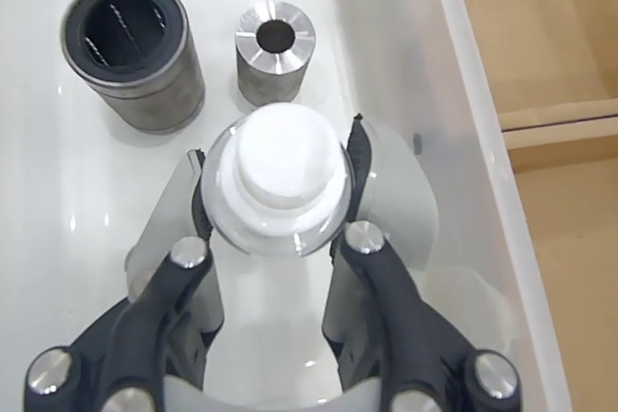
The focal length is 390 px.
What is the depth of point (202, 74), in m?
0.210
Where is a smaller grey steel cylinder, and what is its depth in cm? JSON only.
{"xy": [275, 42], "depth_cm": 18.6}
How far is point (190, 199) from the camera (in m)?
0.104
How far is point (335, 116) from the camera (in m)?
0.230
